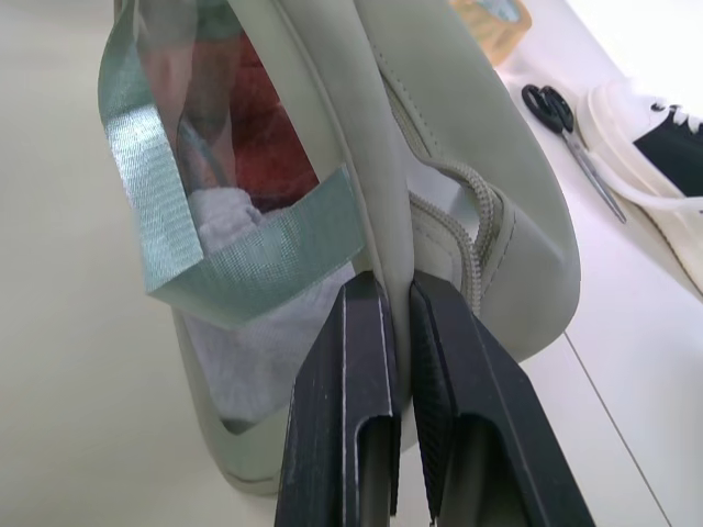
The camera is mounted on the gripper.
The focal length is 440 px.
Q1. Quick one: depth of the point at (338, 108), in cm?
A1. 8.7 cm

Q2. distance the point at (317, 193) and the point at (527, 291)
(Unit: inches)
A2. 2.3 in

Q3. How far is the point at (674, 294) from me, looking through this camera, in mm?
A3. 401 mm

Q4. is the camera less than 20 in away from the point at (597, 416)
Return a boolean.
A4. true

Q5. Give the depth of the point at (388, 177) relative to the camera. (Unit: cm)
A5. 8.8 cm

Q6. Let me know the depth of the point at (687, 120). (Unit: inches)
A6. 14.8 in

